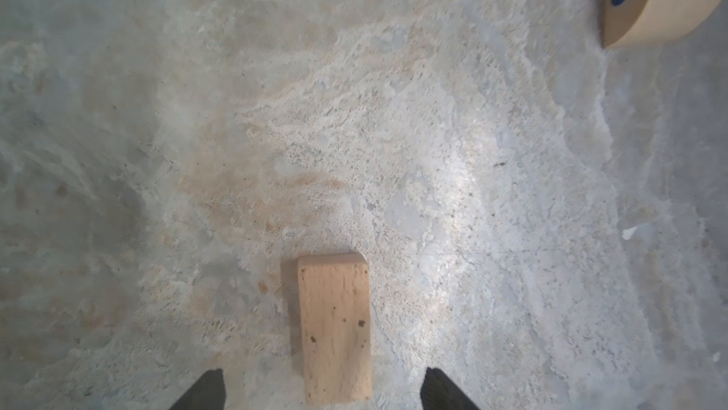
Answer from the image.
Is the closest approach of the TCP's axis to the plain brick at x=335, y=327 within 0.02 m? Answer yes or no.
yes
